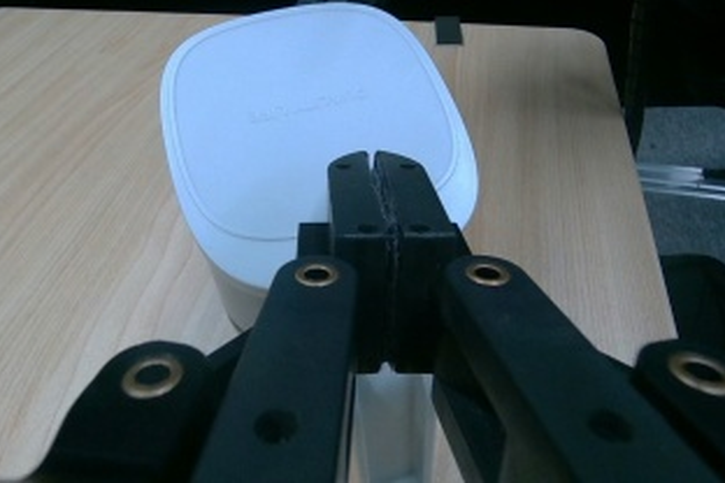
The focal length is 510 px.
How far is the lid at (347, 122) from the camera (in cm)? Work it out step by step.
Real size ≈ 8.0 cm
Endpoints: (172, 178), (446, 91)
Size in the image = √((446 - 172)² + (178 - 91)²) = 287 px
Depth = focal length × real size / size in the image = 510 × 8.0 / 287 = 14.2 cm
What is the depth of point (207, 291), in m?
0.25
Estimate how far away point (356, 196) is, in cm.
9.9
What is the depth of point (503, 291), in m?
0.07
